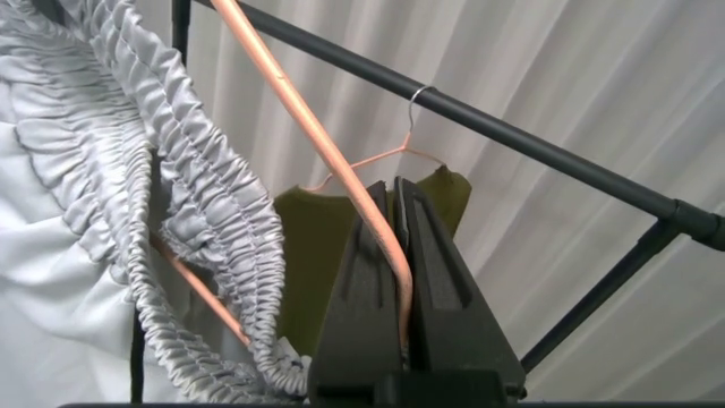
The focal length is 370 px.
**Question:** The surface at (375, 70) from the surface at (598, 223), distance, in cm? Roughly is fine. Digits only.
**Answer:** 94

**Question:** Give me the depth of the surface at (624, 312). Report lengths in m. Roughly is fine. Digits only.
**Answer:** 1.15

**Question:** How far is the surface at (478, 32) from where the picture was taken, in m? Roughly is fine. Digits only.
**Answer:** 0.93

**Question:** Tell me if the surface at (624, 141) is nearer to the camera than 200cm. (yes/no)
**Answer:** yes

